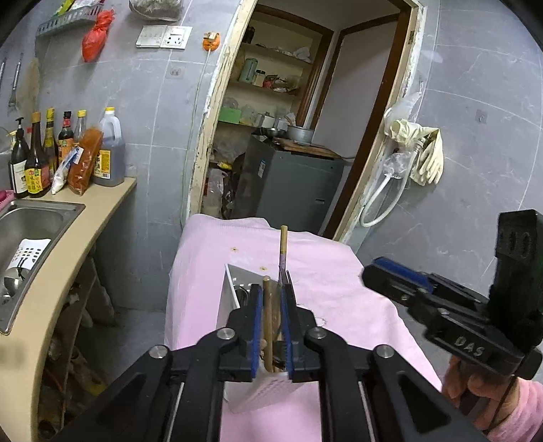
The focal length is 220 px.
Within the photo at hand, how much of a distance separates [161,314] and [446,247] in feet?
4.463

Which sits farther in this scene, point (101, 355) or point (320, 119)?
point (320, 119)

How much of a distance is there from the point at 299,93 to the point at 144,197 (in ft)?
5.723

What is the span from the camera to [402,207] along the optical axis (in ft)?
2.798

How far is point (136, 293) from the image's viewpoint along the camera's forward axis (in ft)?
2.930

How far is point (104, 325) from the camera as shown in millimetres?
782

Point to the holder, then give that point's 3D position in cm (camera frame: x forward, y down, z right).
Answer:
(250, 393), at (14.3, 14.5, -1.8)

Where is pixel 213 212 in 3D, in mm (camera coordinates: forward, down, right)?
(1742, -68, -471)

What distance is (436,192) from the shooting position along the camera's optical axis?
2.244 feet

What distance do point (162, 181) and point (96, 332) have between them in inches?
33.19

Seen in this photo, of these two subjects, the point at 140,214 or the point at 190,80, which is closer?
the point at 190,80

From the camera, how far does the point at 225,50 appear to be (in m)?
0.534

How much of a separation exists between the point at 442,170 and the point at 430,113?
0.281 m

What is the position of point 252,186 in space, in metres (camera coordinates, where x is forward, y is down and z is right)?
(1.365, -0.216, -0.116)

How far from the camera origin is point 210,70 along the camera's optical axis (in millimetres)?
558

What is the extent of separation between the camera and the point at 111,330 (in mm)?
781

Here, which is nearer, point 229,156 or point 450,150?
point 450,150

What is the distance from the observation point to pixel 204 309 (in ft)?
1.055
